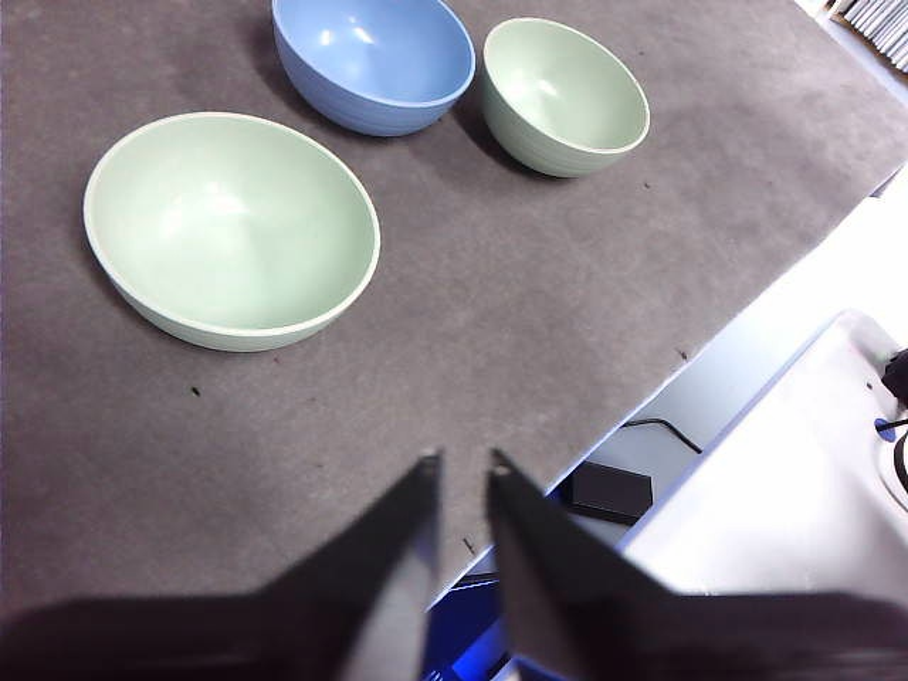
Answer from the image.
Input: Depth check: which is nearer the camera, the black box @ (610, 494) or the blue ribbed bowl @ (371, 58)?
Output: blue ribbed bowl
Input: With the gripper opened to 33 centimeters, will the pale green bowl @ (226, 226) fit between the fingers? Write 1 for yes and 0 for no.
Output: 1
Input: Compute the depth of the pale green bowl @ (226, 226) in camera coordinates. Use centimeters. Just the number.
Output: 36.9
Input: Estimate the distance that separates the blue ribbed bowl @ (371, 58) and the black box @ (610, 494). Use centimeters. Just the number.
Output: 102.0
